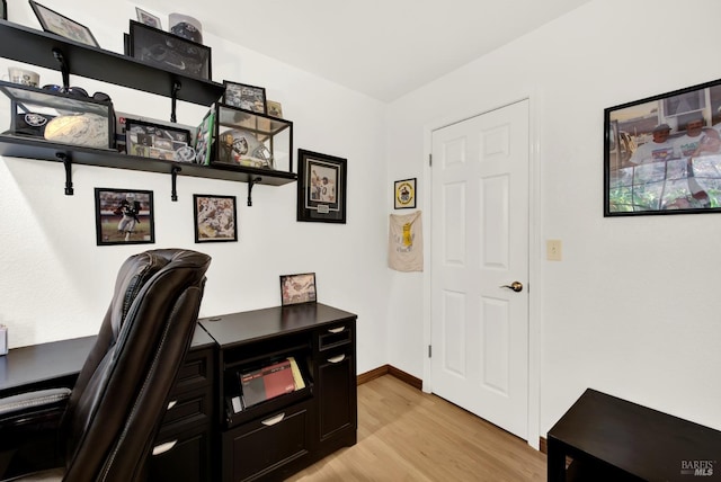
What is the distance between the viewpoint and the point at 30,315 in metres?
1.37

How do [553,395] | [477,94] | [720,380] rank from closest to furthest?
[720,380] < [553,395] < [477,94]

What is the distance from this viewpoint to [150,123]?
1.56 meters

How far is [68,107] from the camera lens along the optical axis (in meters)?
1.25

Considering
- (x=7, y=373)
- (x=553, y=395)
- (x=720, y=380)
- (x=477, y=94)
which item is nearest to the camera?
(x=7, y=373)

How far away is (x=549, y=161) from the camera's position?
1804 mm

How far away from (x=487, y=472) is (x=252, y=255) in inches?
72.8

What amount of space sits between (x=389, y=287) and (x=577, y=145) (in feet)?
5.77

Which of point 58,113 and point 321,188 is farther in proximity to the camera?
point 321,188

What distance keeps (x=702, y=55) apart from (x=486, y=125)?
98 centimetres

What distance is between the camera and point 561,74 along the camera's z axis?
69.1 inches

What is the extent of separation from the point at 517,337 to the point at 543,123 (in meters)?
1.32

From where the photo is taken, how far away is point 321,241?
94.3 inches

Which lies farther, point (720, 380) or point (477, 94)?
point (477, 94)

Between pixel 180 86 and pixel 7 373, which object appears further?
pixel 180 86

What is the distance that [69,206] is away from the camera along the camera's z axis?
1451mm

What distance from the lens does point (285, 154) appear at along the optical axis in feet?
7.08

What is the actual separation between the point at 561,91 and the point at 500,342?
5.15 ft

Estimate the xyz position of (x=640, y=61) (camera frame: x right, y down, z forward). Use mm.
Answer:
(1365, -876, 1490)

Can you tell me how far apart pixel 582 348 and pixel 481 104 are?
5.37ft

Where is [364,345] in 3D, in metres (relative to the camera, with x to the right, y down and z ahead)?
(0.03, 0.91, 2.66)

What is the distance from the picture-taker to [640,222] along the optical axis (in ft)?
4.90

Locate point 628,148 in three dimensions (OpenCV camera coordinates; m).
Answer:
(1.33, -0.46, 1.52)
